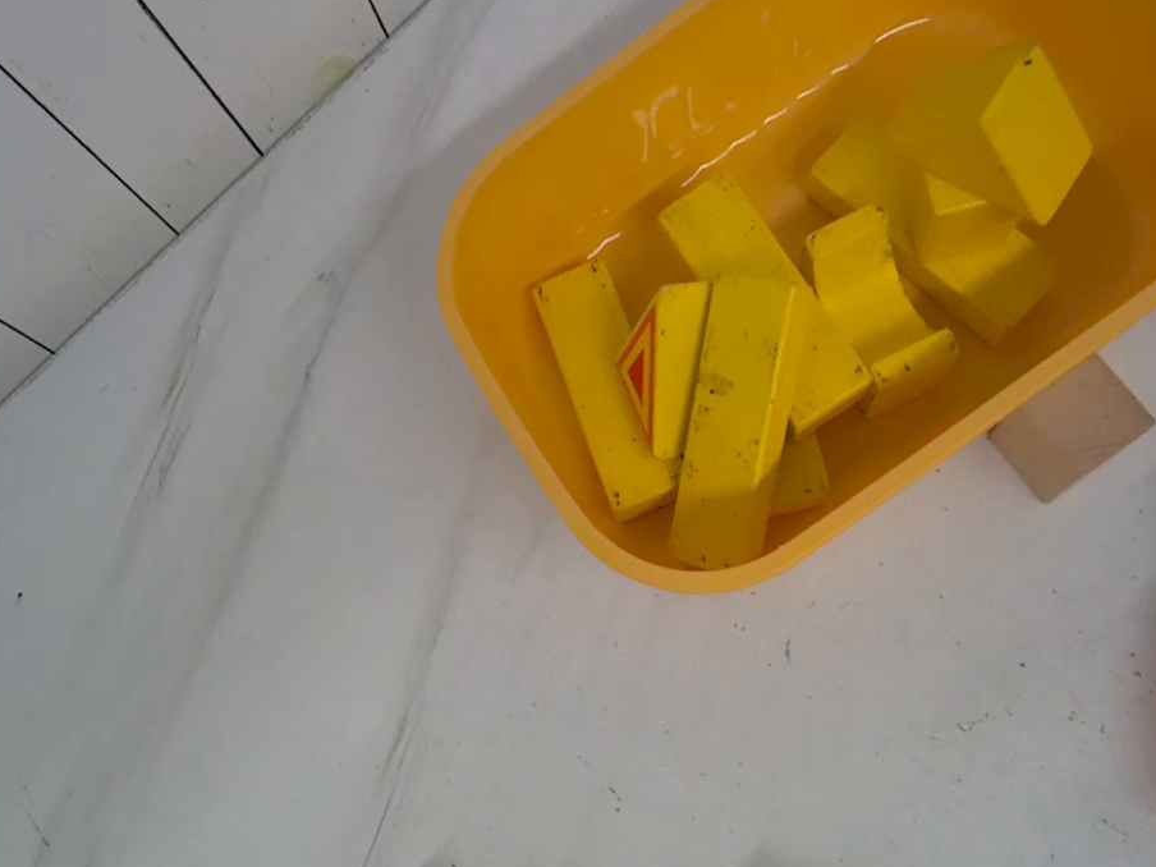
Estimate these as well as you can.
Operator: Determine whether the small yellow wooden block at 989,128 is narrower than 9 cm. Answer yes or no.
Robot: yes
